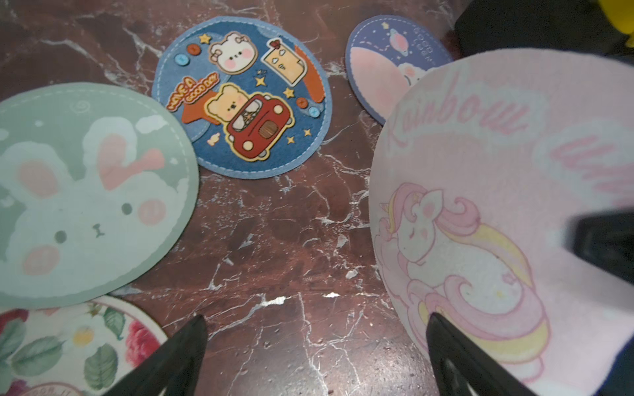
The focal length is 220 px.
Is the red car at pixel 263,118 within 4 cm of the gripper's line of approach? No
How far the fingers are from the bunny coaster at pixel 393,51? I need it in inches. It measures 13.1 in.
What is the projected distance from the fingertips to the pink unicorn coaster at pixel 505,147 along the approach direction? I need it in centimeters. Estimated 3.0 cm.
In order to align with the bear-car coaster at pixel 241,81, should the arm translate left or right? I'd say left.
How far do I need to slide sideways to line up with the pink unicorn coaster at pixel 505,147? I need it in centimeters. 8.0 cm to the right or so.
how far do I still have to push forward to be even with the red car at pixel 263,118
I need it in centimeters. 18.2 cm.
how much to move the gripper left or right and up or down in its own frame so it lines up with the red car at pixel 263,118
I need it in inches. The alignment correction needed for the red car at pixel 263,118 in the gripper frame is 2.2 in to the left and 2.0 in up.
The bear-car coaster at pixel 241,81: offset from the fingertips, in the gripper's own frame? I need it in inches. Move 3.2 in to the left, 3.3 in up and 8.0 in forward.
